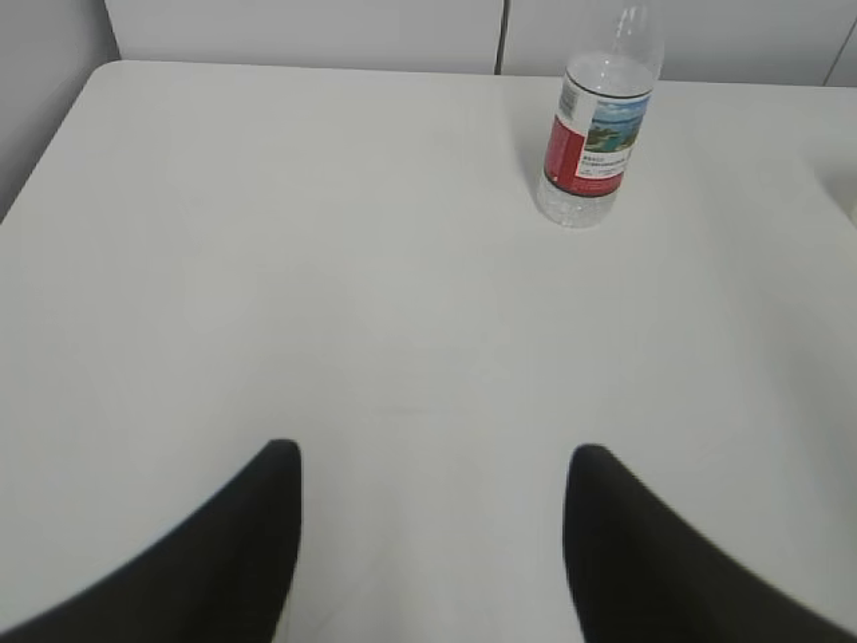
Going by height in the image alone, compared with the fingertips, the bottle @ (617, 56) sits higher.
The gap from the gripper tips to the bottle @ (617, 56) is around 15.4 in.
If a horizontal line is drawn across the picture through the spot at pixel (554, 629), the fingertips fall above it.
